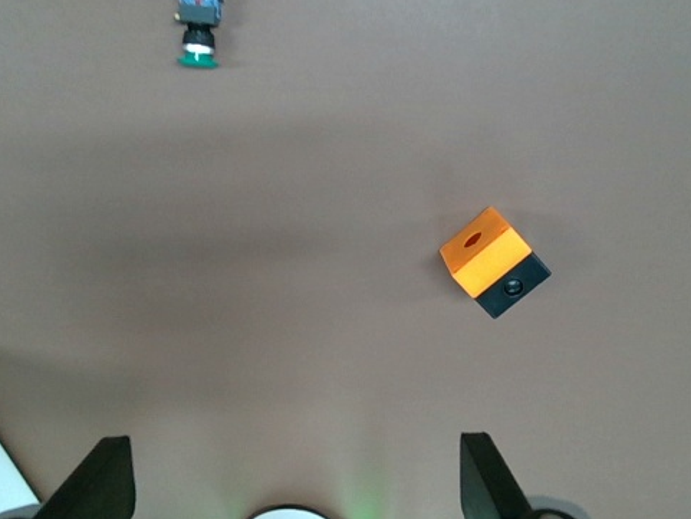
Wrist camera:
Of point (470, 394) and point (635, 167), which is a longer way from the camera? Point (470, 394).
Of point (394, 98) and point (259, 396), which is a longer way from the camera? Point (259, 396).
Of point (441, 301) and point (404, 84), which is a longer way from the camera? Point (441, 301).
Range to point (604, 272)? 61.1 cm.
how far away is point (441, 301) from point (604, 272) 17.9 cm.
